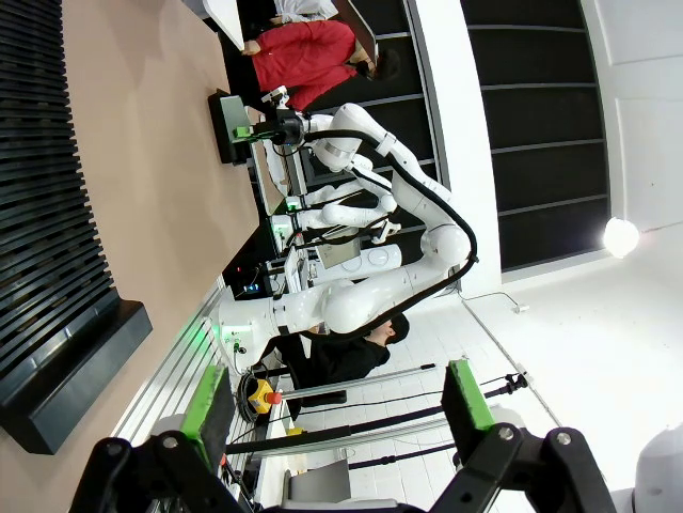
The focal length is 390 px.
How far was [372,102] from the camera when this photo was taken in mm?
4480

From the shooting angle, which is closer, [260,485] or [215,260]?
[215,260]

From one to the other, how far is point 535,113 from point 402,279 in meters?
4.778

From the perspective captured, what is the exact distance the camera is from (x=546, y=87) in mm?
4423

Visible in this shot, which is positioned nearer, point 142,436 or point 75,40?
point 75,40

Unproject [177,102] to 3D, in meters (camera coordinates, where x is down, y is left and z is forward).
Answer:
(-0.283, 0.289, 0.603)

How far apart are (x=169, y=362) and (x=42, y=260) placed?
21.40 inches

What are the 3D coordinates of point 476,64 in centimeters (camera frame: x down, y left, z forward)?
(-252.6, -173.1, 430.4)

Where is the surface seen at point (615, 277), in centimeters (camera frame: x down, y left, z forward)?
(21.4, -391.4, 456.0)

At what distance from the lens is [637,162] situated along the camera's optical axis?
418.5cm

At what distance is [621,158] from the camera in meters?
4.489

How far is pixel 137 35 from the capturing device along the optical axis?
44.5cm

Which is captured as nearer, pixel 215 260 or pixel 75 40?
pixel 75 40

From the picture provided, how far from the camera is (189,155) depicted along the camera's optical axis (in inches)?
25.08

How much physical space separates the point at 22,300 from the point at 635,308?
17.504 feet

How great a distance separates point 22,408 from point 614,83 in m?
6.223

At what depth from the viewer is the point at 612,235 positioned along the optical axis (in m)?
2.635

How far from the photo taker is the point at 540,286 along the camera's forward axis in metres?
4.922

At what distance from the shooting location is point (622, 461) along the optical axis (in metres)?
2.205

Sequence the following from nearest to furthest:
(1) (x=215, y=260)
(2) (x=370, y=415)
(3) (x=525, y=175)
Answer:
(1) (x=215, y=260) → (2) (x=370, y=415) → (3) (x=525, y=175)

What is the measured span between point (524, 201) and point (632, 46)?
280.1cm

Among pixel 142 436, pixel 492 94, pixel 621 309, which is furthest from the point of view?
pixel 492 94

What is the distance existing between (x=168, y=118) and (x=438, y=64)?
4.467 metres
